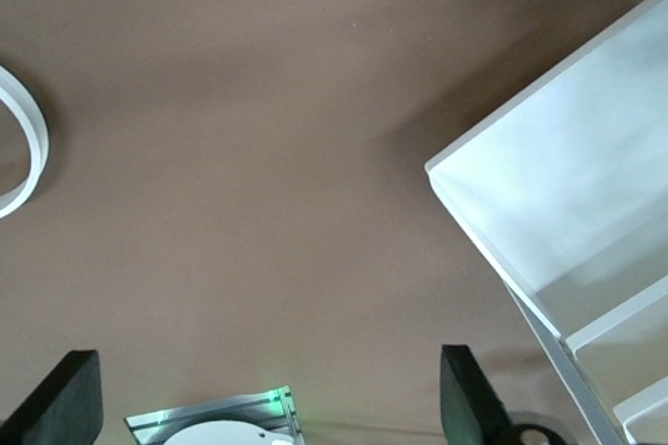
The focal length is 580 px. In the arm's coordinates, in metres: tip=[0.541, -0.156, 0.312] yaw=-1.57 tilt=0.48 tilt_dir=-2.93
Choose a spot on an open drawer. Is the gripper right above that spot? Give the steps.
Open drawer: pixel (572, 212)
Spot straight below the gripper: (247, 5)
Gap right in the image ≈ 0.257 m
Gap up in the image ≈ -0.168 m
Image right, in the arm's axes = (cos(yaw), sin(yaw)) = (cos(-1.57), sin(-1.57)) = (0.001, -1.000)
Image up, in the arm's axes = (-sin(yaw), cos(yaw)) = (1.000, 0.001)
Move = gap right × image right + gap up × image up = 0.257 × (0.001, -1.000) + (-0.168) × (1.000, 0.001) = (-0.168, -0.257) m
New position = tip + move = (0.541, -0.156) + (-0.168, -0.257) = (0.373, -0.413) m
Distance to move = √((-0.168)² + (-0.257)²) = 0.307 m
Lined up (within 0.02 m)? 0.307 ≥ 0.02, so no
